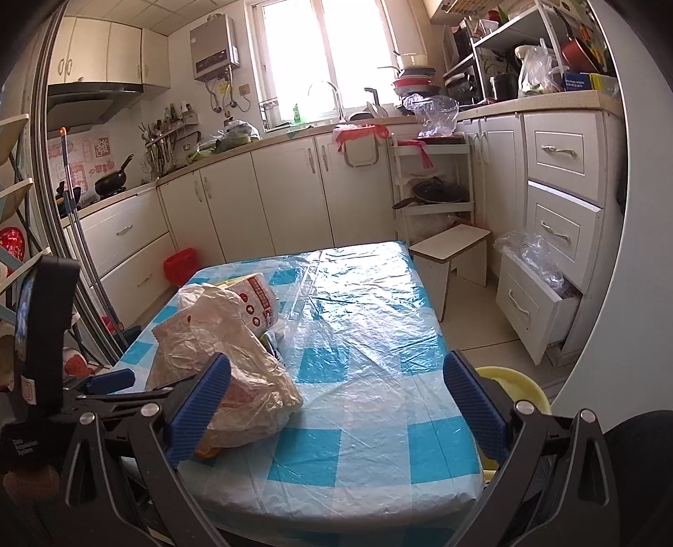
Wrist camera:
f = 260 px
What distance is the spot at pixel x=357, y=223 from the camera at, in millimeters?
It's 1431 millimeters away.
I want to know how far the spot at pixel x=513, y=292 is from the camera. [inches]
Depth: 26.4 inches.
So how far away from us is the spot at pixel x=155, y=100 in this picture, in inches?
I'd estimate 58.5 inches.
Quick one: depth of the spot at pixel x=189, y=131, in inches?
Looks like 63.6 inches.
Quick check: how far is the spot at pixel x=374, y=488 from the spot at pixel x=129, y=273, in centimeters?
Just about 157.1 centimeters.
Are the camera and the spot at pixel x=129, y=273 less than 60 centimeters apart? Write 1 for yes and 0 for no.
0
